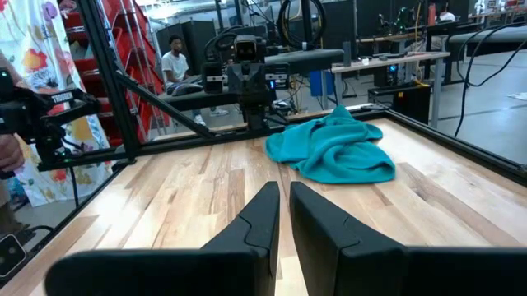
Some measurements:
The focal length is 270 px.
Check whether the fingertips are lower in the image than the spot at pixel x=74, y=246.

No

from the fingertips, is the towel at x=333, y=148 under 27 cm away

No

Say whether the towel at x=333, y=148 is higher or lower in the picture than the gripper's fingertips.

Higher

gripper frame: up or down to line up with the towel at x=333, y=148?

Down

